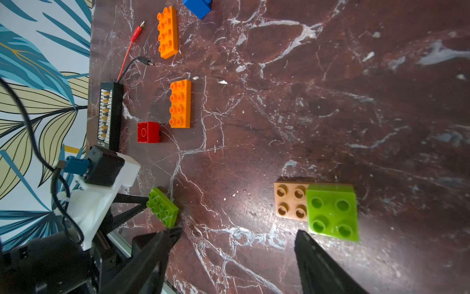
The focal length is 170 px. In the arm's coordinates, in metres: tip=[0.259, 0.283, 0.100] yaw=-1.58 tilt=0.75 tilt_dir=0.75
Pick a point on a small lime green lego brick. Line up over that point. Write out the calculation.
Small lime green lego brick: at (332, 209)
Where the gripper would land: (276, 203)
Error right in the picture ≈ 0.048 m
Error up in the picture ≈ 0.008 m (measured in the arm's xy plane; from this camera angle, the point appears below the landing spot)
Picture right, in the arm's axes = (cos(yaw), sin(yaw)) = (cos(-1.58), sin(-1.58)) = (-0.009, -1.000)
Picture up, in the arm's axes = (-sin(yaw), cos(yaw)) = (1.000, -0.009)
Move = error right · picture right + error up · picture up = 0.048 · (-0.009, -1.000) + 0.008 · (1.000, -0.009) = (0.008, -0.048) m
Target = tip + move = (0.259, 0.283) + (0.008, -0.048) = (0.267, 0.235) m
Length of the move = √(0.008² + (-0.048)²) = 0.049 m
Already lined up (within 0.02 m)? 0.049 ≥ 0.02, so no
